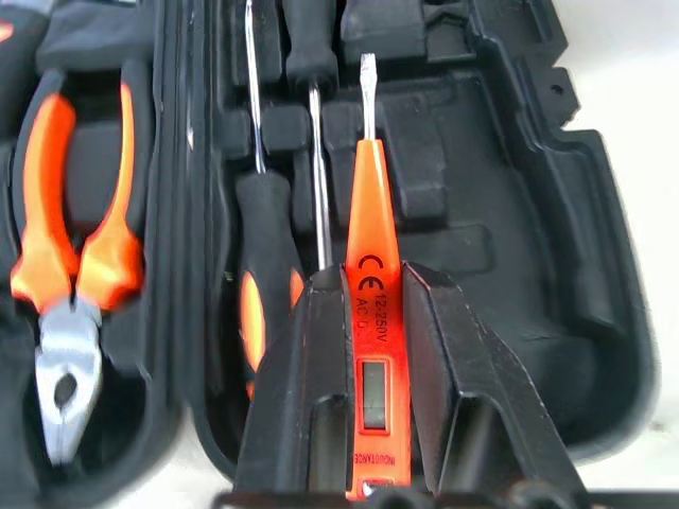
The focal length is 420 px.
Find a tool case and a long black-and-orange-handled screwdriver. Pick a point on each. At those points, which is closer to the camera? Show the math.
Tool case: pixel (507, 204), depth ≈ 15.2 cm
Long black-and-orange-handled screwdriver: pixel (272, 283), depth ≈ 13.2 cm
Compare the depths: 13.2 < 15.2
Closer to the camera: long black-and-orange-handled screwdriver
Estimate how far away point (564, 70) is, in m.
0.158
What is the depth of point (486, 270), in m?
0.145
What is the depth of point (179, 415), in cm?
12.4
